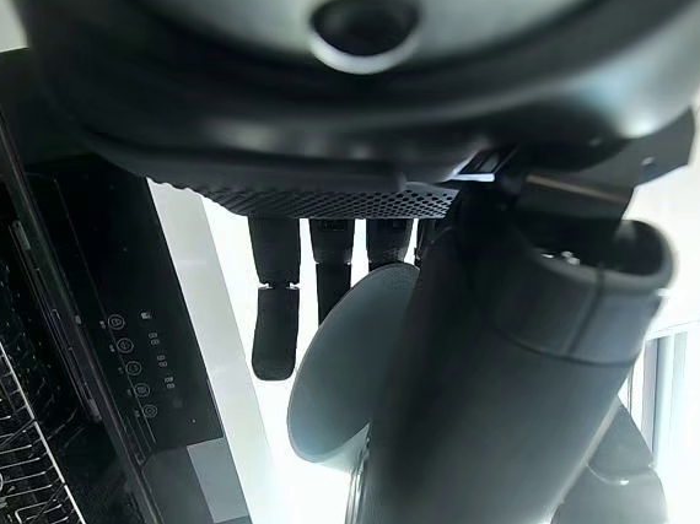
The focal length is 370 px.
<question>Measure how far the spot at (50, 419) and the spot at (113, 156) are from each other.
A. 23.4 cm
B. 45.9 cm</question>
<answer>B.</answer>
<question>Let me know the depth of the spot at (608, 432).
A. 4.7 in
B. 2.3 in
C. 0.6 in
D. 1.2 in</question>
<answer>A.</answer>
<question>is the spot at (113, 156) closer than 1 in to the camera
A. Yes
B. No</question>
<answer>B.</answer>
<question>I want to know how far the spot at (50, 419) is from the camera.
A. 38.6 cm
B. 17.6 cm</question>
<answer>A.</answer>
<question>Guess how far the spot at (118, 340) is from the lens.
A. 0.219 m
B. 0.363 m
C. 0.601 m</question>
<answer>B.</answer>
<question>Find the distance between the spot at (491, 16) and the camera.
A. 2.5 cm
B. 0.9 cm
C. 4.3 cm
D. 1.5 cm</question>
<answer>C.</answer>
